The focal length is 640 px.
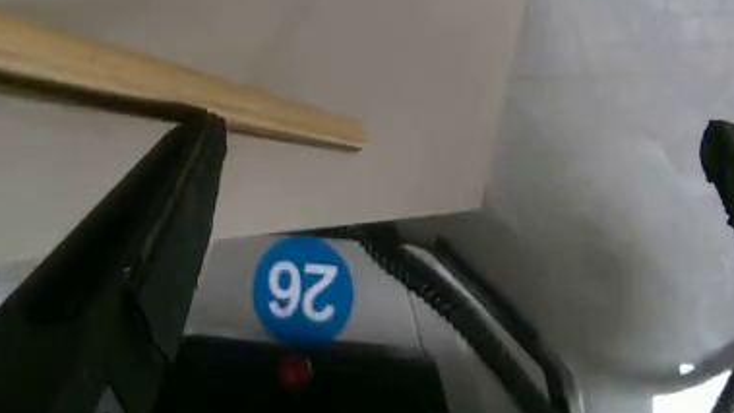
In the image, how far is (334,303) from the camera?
1.843ft

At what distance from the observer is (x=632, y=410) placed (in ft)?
2.30

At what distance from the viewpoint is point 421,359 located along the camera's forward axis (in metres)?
0.54

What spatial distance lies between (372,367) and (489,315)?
11.1 centimetres

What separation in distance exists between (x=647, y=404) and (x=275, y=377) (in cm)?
40.9

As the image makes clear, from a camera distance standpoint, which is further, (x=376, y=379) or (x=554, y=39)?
(x=554, y=39)

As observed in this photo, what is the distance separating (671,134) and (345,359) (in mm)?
433

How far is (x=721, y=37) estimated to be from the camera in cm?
66.3

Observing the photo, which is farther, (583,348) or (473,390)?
(583,348)

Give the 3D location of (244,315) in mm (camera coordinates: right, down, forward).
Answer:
(-108, 96, 593)

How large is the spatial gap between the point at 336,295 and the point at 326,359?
5.6cm

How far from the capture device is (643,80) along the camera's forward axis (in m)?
0.69

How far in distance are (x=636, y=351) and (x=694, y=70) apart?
0.32 m

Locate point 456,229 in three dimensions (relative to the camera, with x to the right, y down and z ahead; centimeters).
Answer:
(10.9, 2.7, 77.8)

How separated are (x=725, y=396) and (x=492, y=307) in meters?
0.32

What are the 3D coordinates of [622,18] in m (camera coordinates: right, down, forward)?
(0.299, -0.220, 0.706)

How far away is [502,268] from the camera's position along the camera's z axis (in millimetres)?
755

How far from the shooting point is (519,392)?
490 mm

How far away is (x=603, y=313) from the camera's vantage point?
2.332ft

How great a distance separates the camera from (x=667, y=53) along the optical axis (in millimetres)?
686

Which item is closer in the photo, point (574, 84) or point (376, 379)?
point (376, 379)
